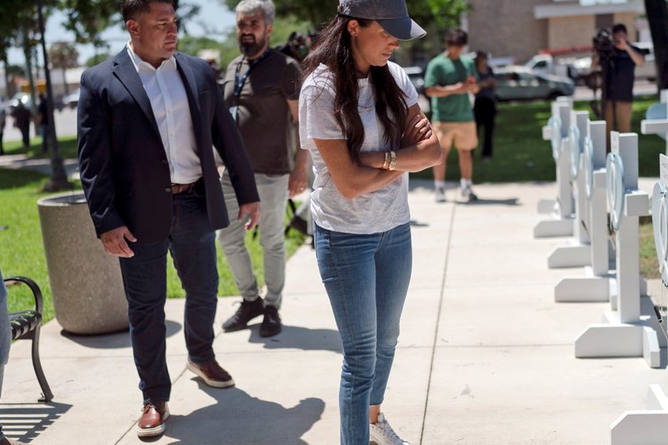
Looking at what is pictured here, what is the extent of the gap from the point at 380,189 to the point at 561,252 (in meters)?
4.42

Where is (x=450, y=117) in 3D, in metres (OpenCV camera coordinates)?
(1.30, -1.16, 10.90)

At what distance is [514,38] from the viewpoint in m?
76.7

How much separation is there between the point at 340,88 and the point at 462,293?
3.91 meters

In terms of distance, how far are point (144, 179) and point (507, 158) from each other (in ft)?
40.8

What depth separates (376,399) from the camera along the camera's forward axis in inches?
157

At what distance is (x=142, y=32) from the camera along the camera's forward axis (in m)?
4.55

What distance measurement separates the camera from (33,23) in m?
26.1

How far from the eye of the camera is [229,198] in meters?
6.13

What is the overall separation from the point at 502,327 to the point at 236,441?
7.25 ft

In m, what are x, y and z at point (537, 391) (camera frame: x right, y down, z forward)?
(1.02, 0.85, 4.86)

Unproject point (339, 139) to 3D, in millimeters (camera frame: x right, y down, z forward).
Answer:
(18, -284, 3373)

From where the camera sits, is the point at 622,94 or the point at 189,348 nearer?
the point at 189,348

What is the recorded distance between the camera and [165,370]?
4761 mm

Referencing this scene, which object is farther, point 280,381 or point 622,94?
point 622,94

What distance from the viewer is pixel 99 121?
4.47 meters

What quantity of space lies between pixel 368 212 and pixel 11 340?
1937 millimetres

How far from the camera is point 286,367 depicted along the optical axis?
5.56m

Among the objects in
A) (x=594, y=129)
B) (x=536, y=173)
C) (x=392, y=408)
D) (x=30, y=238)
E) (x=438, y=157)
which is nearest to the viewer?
(x=438, y=157)

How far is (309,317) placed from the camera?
21.9ft

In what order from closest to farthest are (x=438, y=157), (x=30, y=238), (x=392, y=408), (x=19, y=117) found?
1. (x=438, y=157)
2. (x=392, y=408)
3. (x=30, y=238)
4. (x=19, y=117)

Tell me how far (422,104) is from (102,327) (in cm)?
3541

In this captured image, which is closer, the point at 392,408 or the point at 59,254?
the point at 392,408
